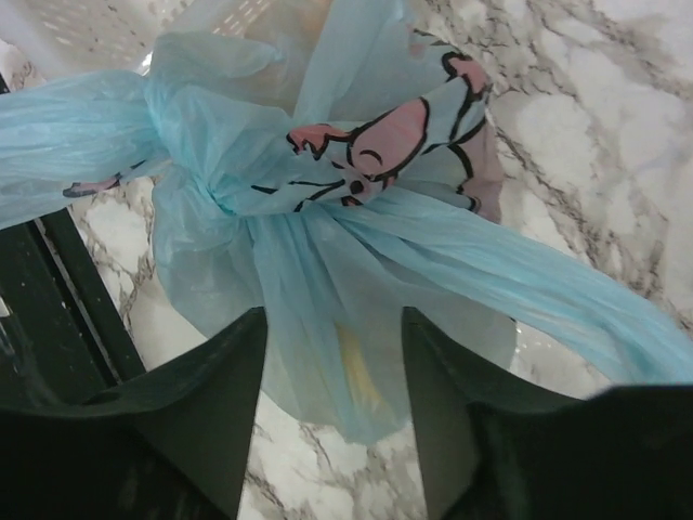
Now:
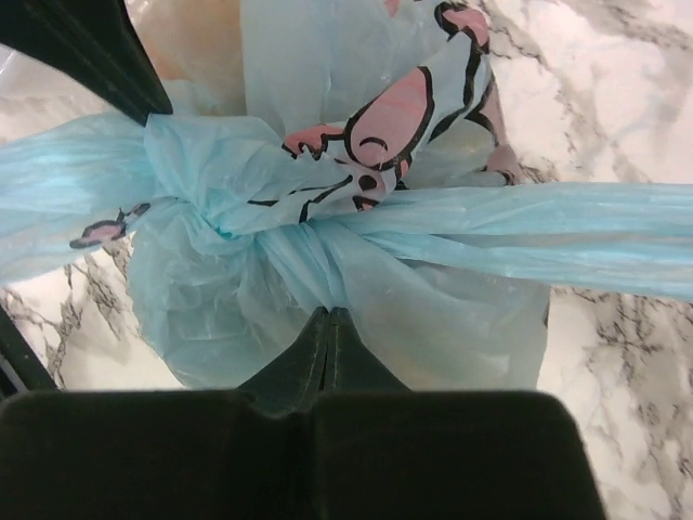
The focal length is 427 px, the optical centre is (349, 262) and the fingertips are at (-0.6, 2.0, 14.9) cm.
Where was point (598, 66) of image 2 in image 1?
[625, 109]
